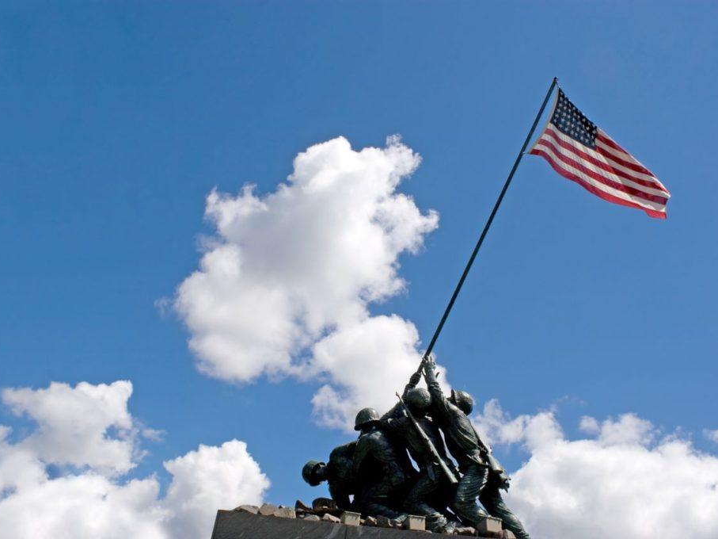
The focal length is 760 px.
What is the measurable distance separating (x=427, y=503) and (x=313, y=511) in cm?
209

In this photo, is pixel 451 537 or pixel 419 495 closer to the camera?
pixel 451 537

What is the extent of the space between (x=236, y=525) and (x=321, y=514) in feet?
5.26

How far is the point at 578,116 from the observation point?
1533 cm

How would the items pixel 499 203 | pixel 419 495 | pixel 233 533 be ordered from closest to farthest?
pixel 233 533, pixel 419 495, pixel 499 203

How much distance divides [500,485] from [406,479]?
1.64 metres

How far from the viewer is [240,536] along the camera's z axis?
1043 cm

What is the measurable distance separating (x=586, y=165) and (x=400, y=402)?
19.5 feet

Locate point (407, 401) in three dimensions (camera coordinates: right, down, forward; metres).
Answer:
(0.87, 2.38, 13.64)

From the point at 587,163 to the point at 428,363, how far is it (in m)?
5.05

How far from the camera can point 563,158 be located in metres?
15.0

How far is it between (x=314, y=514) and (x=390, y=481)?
185cm

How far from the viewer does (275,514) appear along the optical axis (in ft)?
35.2

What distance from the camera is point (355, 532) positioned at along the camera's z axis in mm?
10578

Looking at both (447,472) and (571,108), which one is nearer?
(447,472)

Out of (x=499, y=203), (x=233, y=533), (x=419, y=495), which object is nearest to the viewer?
(x=233, y=533)

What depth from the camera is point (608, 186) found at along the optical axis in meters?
14.8

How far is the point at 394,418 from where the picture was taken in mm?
13575

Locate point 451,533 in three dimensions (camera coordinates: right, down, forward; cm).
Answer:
(134, 381, 1091)

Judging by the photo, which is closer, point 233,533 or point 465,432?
point 233,533

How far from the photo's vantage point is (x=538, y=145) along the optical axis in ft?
49.6

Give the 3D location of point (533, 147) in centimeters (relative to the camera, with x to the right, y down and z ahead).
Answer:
(349, -244, 1518)

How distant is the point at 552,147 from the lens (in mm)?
15050
